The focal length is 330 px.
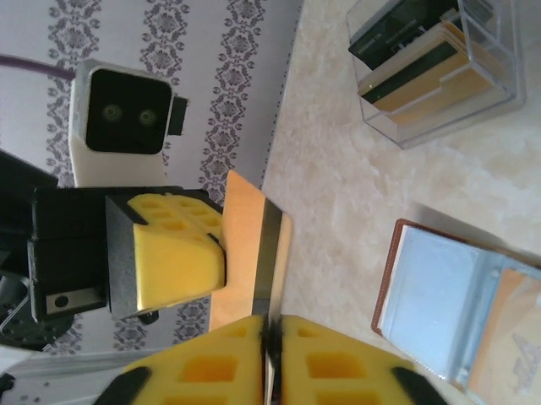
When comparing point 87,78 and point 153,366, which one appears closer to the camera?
point 153,366

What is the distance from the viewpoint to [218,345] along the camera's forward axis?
72 millimetres

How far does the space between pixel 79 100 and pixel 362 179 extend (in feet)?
0.902

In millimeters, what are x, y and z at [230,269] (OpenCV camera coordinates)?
(-15, 24, 124)

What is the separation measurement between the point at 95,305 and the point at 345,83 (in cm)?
35.6

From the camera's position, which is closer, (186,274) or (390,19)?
(186,274)

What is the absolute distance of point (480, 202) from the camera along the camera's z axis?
9.12 inches

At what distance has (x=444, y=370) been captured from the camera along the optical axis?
0.753 ft

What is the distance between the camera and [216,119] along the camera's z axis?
0.646 meters

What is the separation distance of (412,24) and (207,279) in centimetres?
22.8

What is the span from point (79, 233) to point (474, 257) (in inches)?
9.31

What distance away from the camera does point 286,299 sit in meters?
0.492

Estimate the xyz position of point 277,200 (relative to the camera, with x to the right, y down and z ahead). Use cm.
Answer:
(1.2, -1.0, 55.5)

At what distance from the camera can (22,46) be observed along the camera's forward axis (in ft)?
1.668

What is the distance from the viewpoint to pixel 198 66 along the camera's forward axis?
602 mm

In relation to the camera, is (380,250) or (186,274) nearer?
(186,274)

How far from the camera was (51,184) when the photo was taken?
22.6 centimetres

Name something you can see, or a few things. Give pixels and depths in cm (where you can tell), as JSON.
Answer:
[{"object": "orange card", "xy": [507, 329], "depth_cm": 19.6}, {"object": "card holder", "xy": [456, 304], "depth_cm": 22.7}, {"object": "small clear plastic box", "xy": [435, 63]}]
